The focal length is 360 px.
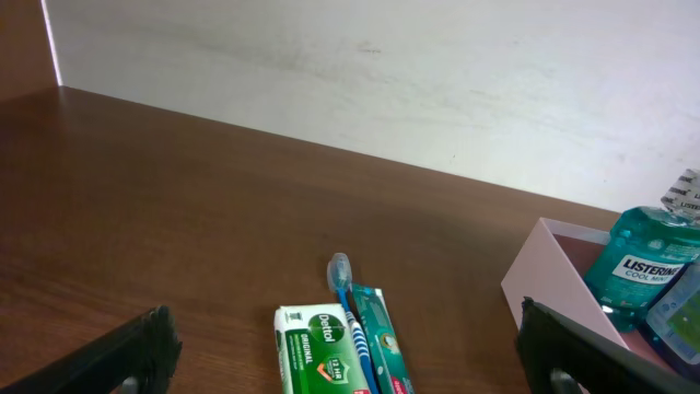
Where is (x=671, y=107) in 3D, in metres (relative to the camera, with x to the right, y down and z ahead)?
(0.494, -0.139, 0.541)

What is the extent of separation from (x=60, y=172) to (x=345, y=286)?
1.174 feet

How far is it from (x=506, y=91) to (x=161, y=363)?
588 mm

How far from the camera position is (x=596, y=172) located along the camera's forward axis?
603 mm

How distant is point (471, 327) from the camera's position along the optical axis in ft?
1.098

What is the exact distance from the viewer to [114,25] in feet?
1.847

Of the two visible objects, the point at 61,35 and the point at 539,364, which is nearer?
the point at 539,364

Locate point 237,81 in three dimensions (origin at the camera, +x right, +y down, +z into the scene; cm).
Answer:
(-18.7, -19.3, 58.8)

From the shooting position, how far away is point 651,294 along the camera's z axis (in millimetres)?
333

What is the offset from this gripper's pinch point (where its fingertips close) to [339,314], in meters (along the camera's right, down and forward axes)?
(-0.008, 0.058, 0.184)

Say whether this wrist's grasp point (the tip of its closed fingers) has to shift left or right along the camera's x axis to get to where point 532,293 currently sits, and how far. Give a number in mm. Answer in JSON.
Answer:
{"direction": "right", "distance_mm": 172}

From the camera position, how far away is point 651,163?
1.923ft

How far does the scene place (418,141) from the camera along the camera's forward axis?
0.608 metres

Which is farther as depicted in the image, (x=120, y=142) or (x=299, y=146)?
(x=299, y=146)

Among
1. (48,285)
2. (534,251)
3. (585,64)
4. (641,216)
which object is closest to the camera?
(48,285)

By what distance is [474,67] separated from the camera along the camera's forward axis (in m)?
0.541

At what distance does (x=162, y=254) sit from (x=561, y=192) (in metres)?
0.631

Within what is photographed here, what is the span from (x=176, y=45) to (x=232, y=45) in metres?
0.094

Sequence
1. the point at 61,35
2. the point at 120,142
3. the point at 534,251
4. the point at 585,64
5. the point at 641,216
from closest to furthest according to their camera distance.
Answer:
the point at 641,216
the point at 534,251
the point at 120,142
the point at 585,64
the point at 61,35

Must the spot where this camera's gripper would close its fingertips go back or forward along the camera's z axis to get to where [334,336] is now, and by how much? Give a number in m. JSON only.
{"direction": "forward", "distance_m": 0.164}

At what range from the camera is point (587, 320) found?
0.255 m

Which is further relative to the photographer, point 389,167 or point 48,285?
point 389,167

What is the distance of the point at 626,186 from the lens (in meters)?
0.610

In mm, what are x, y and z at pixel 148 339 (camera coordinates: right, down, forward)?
(-47, 33, 81)

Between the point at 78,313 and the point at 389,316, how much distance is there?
250mm

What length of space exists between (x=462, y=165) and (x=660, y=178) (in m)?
0.333

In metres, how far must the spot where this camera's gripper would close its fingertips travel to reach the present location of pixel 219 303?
0.238
